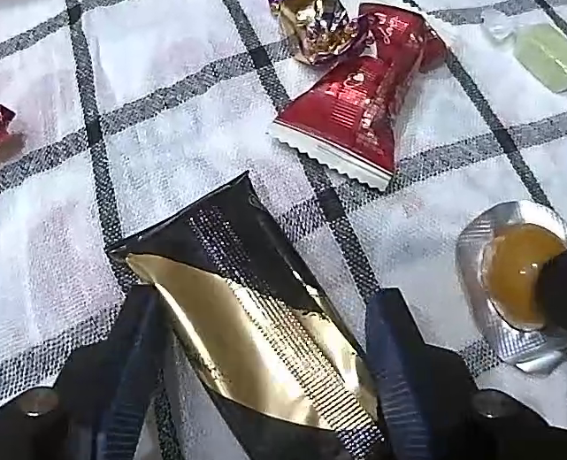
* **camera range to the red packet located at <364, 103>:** 13.9 cm.
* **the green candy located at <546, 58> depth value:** 16.5 cm.
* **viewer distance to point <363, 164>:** 14.2 cm.
